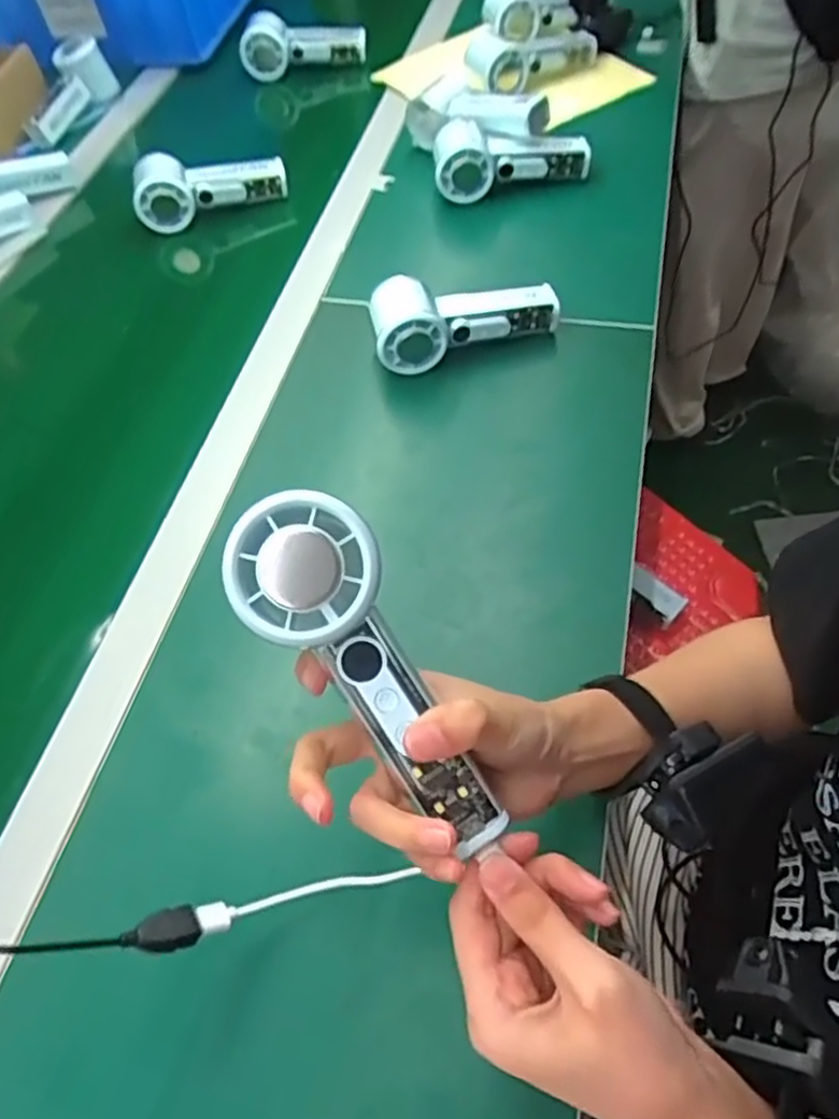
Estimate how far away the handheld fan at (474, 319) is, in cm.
60.5
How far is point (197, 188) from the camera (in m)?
0.745
